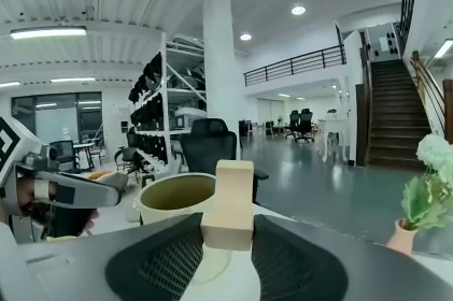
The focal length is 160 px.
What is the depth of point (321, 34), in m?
4.866
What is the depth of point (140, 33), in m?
2.202
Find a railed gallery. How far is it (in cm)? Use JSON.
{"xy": [294, 65], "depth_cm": 577.2}
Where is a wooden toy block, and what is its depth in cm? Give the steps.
Pixel: (234, 201)
Edges: (210, 205), (252, 205)
Size in the image = 252 − 210 = 42 px
Actual size ≈ 3.0 cm
Depth = focal length × actual size / size in the image = 160 × 3.0 / 42 = 11.4 cm
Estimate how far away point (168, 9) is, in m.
1.946
